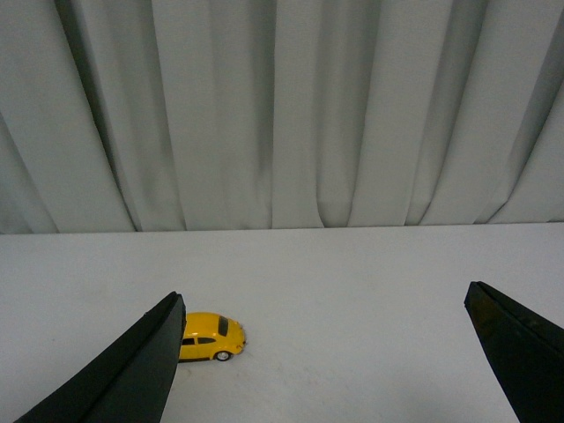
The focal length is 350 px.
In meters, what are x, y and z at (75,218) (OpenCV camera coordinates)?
(-0.351, 0.006, 0.591)

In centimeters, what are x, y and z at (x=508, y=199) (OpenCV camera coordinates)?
(39.1, -2.8, 60.3)

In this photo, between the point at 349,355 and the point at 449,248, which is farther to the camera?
the point at 449,248

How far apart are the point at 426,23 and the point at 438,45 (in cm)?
3.2

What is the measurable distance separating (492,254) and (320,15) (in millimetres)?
441

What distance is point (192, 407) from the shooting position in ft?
1.13

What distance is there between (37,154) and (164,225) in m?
0.21

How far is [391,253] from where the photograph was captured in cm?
56.1

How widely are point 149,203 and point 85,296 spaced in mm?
171

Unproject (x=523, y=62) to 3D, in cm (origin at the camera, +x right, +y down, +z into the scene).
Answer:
(31.8, -20.2, 45.7)

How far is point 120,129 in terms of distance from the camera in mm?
496

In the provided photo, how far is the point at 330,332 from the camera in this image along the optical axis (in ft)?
1.39

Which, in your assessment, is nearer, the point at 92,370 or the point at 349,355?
the point at 92,370

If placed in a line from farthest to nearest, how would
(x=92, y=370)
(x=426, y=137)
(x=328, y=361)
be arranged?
(x=426, y=137) > (x=328, y=361) > (x=92, y=370)

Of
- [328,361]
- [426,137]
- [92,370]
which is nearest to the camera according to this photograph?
[92,370]

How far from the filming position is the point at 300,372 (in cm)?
37.7

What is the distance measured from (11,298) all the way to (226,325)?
33.1 cm

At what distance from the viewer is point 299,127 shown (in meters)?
0.49

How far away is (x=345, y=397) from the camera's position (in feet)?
1.15

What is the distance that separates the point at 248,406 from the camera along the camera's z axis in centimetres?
34.4

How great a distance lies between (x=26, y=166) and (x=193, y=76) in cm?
30.4

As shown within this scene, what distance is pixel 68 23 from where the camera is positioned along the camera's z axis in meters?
0.44
